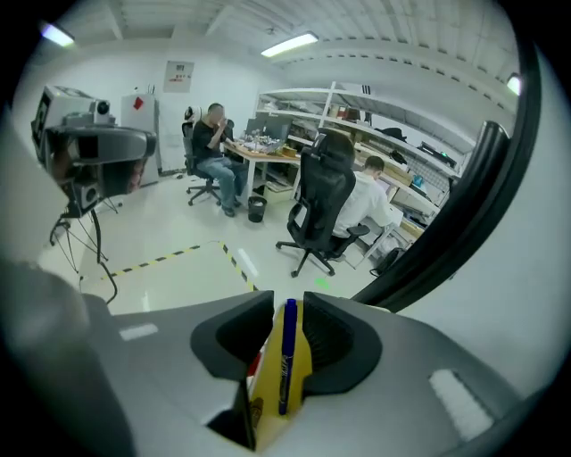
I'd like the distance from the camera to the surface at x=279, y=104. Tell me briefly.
Depth: 2572 mm.
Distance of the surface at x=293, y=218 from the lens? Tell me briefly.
That's 1063 mm.
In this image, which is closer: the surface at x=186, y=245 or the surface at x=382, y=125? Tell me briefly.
Going with the surface at x=186, y=245.
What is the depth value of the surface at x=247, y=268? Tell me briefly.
I'd estimate 1121 mm.
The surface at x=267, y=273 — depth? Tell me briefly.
Somewhere near 1135 mm.
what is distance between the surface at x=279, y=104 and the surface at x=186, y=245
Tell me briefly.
Around 3507 mm.
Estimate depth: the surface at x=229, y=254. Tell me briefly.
Close to 1168 mm.
